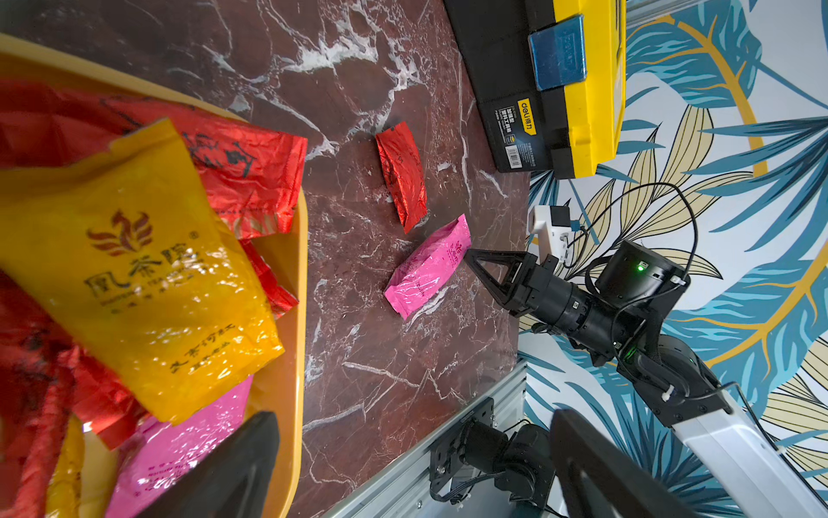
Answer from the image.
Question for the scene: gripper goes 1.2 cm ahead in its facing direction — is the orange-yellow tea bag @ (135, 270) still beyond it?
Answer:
yep
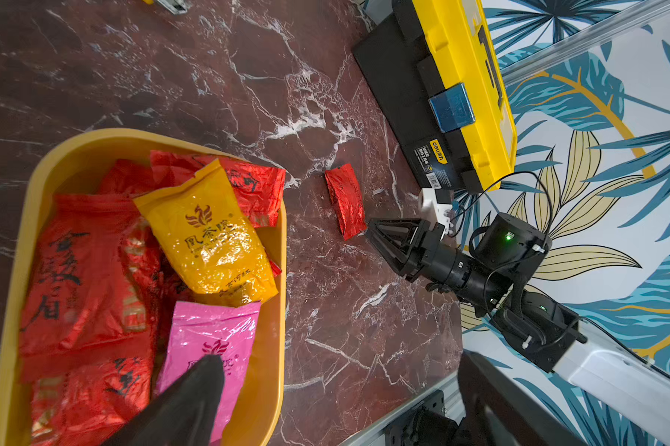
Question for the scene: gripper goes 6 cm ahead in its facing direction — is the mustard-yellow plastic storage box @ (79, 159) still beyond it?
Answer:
yep
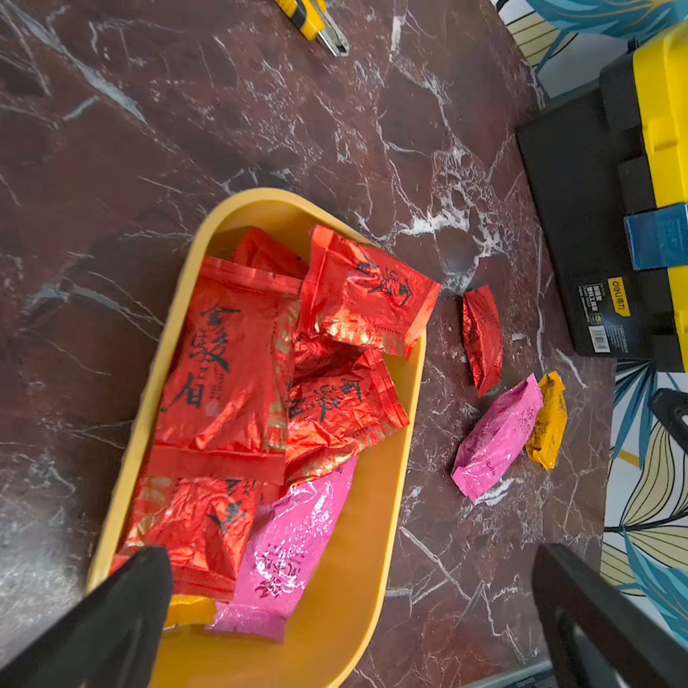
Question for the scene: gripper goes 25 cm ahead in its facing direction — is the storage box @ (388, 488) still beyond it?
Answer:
nope
